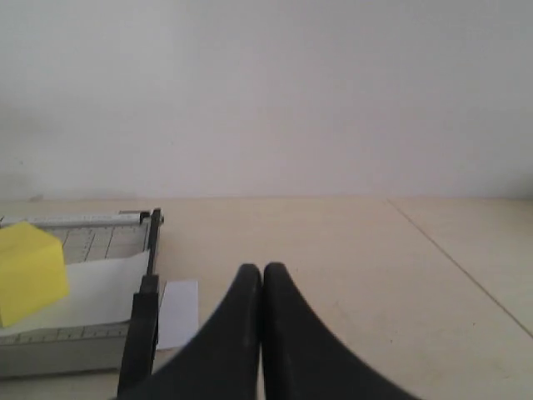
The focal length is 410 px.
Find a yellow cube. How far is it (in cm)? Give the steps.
Position in the image: (34, 281)
Opposite edges: (34, 227), (34, 312)
Apparent span = 312 − 227 = 85 px
True span ≈ 7.6 cm
Distance from the camera = focal length × true span / apparent span = 410 × 7.6 / 85 = 36.7 cm
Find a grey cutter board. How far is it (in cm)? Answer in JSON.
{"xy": [98, 237], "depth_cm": 49.5}
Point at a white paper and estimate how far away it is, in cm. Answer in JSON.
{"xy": [104, 285], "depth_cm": 41.1}
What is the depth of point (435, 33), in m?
0.645
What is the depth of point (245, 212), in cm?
65.9
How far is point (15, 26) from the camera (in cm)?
55.4
